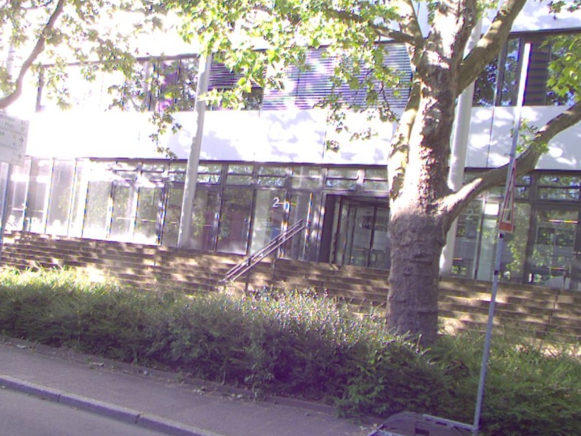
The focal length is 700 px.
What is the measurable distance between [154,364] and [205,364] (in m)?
0.80

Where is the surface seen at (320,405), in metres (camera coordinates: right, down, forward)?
(0.36, 2.19, 8.46)

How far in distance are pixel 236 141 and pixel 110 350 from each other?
14.8 m

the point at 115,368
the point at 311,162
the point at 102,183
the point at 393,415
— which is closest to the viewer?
the point at 393,415

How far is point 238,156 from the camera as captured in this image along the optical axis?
24.3 meters

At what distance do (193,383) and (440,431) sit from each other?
11.1ft

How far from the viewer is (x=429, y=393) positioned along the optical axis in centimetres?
804

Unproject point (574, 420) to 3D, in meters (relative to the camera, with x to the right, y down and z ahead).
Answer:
(2.93, 2.05, 7.60)

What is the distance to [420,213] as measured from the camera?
29.3 ft

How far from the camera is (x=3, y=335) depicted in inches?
427

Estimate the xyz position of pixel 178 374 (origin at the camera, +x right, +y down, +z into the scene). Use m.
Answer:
(-1.56, 2.09, 9.53)

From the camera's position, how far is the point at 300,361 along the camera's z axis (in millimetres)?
8749

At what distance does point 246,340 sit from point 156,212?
22.5 metres

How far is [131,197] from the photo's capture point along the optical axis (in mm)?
31100

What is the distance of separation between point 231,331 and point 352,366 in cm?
185

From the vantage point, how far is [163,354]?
31.4ft

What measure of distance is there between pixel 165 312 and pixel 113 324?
35.6 inches

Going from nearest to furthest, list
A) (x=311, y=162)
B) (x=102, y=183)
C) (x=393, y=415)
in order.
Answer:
(x=393, y=415)
(x=311, y=162)
(x=102, y=183)

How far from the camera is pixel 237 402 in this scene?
8523 mm

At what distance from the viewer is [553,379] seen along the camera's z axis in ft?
27.0

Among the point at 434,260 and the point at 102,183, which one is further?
the point at 102,183

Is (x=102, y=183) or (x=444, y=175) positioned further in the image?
(x=102, y=183)

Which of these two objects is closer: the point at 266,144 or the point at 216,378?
the point at 216,378
